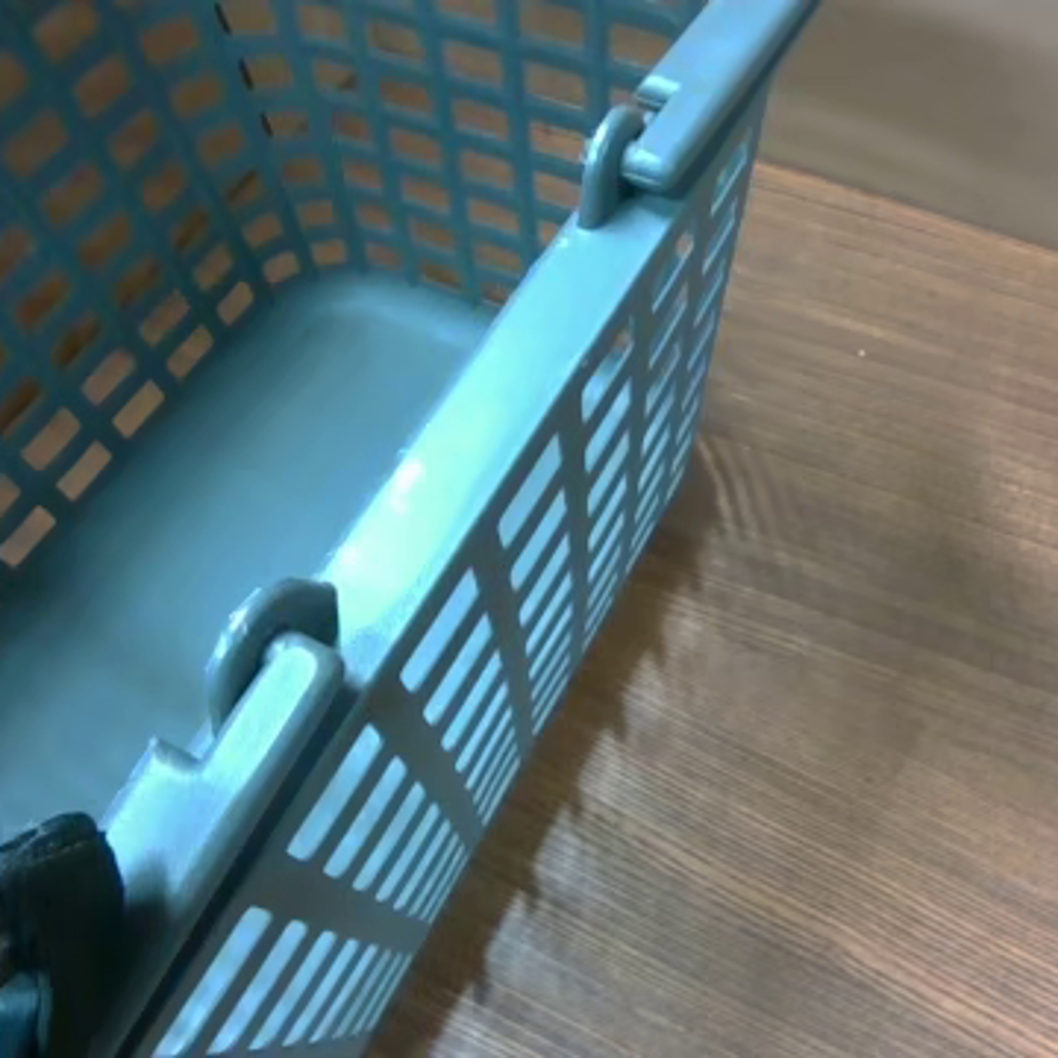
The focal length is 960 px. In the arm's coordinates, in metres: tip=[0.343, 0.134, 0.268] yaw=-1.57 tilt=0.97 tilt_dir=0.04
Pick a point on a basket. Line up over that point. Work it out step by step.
Basket: pixel (198, 298)
Spot straight below the gripper: (663, 1009)
Offset right in the image: about -0.211 m
Offset up in the image: about 0.294 m
Image right, in the arm's axes = (cos(yaw), sin(yaw)) = (cos(-1.57), sin(-1.57)) = (0.001, -1.000)
Image up, in the arm's axes = (-sin(yaw), cos(yaw)) = (1.000, 0.001)
Move = offset right * image right + offset up * image up = -0.211 * (0.001, -1.000) + 0.294 * (1.000, 0.001) = (0.294, 0.211) m
New position = tip + move = (0.343, 0.134) + (0.294, 0.211) = (0.637, 0.345) m
Distance to move = sqrt(0.294^2 + 0.211^2) = 0.362 m
Lined up already (within 0.02 m)? 0.362 >= 0.02, so no
